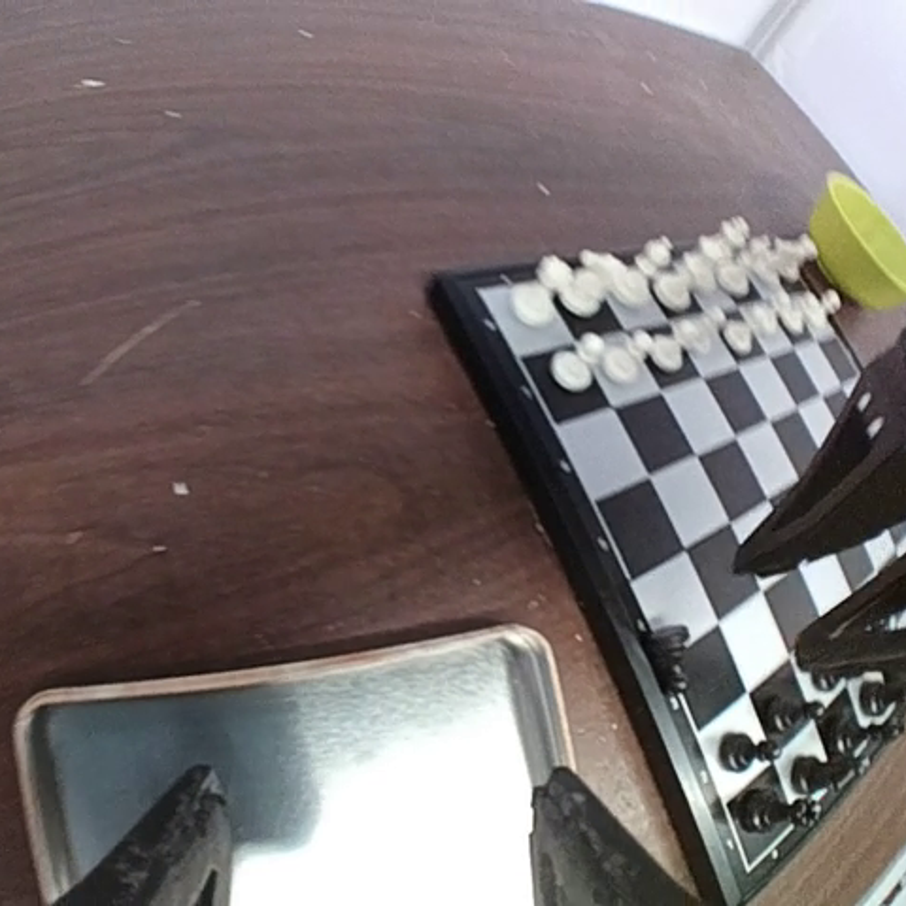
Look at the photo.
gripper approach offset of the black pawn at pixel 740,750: 7.1cm.
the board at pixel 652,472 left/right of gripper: Right.
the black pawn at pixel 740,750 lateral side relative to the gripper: Right.
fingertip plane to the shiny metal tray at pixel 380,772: 6.5cm.
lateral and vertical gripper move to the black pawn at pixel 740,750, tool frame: Right 13.3cm, then down 8.6cm.
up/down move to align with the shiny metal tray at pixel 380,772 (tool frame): Down 7.5cm.
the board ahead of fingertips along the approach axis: 15.4cm.
